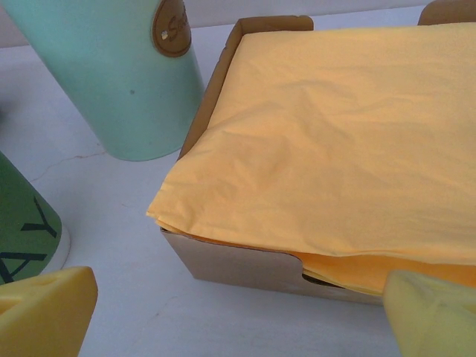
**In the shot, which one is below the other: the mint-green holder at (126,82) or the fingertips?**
the fingertips

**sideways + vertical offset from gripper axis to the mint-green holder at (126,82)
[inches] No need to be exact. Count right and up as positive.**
[-3, 2]

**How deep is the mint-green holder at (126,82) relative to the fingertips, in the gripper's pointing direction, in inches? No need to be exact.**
5

